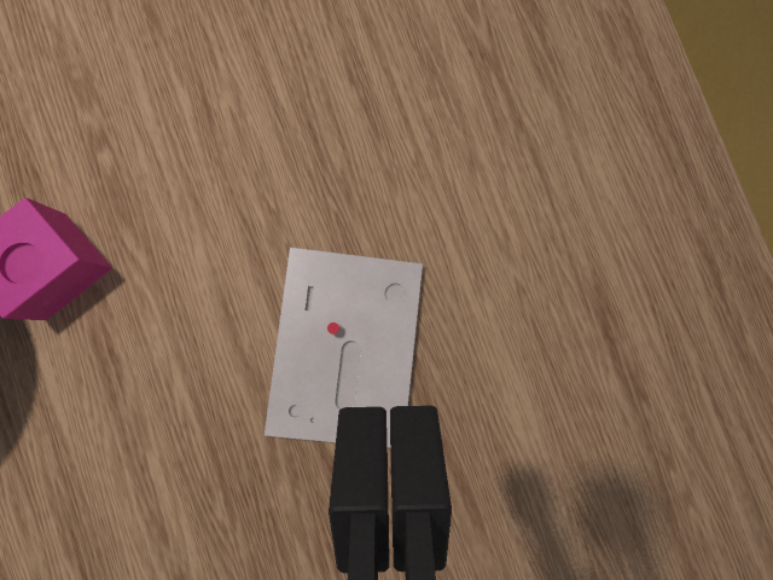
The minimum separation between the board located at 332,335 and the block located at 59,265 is 13.2 centimetres.
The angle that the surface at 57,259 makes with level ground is 0°.
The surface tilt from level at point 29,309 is 90°.
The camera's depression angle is 83°.
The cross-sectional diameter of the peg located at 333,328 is 0.9 centimetres.
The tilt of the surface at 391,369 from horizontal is 0°.
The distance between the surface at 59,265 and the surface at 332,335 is 18.9 centimetres.
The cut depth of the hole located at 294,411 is 0.4 centimetres.
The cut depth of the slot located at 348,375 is 0.4 centimetres.
